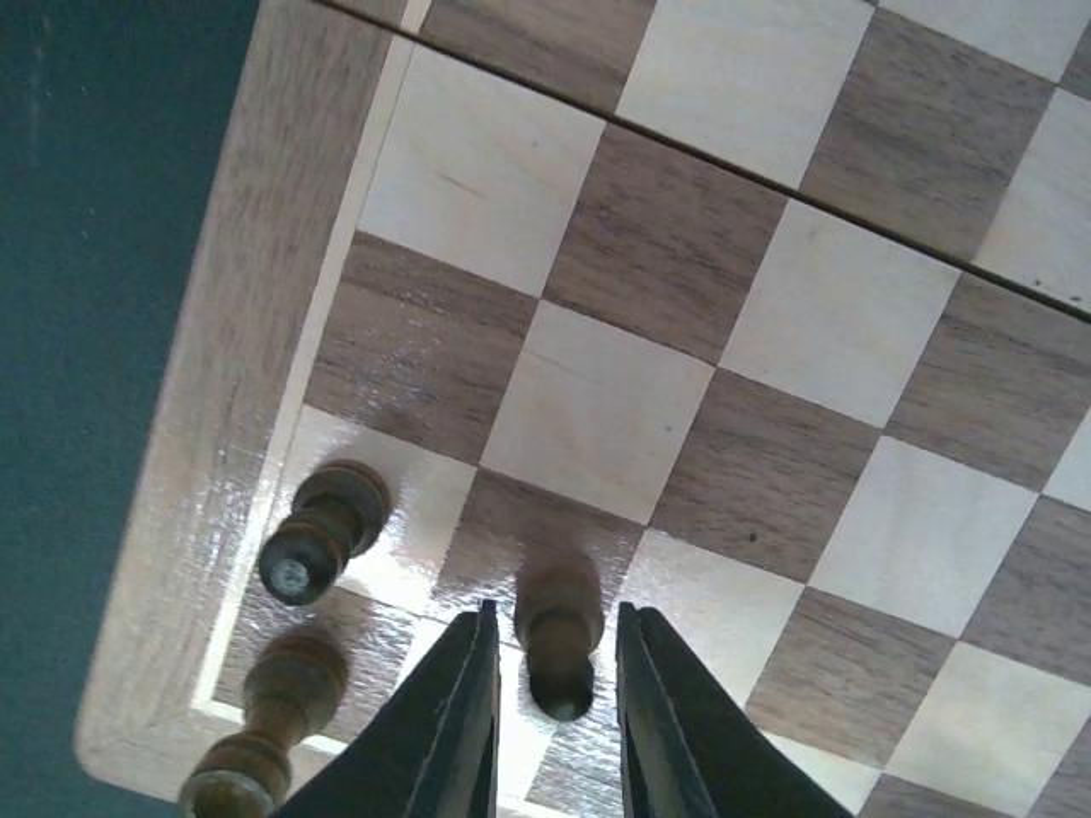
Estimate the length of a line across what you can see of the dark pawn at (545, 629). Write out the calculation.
True size ≈ 1.4 cm
Opposite edges: (516, 627), (601, 635)
Size in the image = sqrt((601 - 516)^2 + (635 - 627)^2) = 85 px
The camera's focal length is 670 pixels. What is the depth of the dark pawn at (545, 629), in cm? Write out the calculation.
Depth = focal length * true size / size in the image = 670 * 1.4 / 85 = 11.0 cm
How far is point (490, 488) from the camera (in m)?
0.11
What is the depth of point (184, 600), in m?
0.12
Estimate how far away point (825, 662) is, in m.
0.12
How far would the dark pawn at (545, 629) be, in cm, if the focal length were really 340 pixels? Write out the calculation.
Depth = focal length * true size / size in the image = 340 * 1.4 / 85 = 5.6 cm
